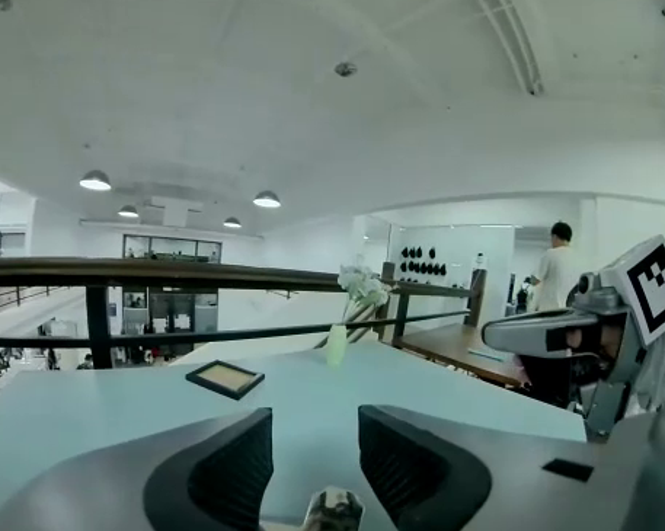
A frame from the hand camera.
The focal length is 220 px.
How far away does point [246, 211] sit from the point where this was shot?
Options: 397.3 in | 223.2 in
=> 223.2 in
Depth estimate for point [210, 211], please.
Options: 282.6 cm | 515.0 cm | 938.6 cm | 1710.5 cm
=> 515.0 cm
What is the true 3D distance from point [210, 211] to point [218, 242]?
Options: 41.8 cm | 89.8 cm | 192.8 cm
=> 89.8 cm
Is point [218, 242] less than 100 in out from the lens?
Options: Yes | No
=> No
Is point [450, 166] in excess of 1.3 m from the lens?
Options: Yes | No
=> Yes
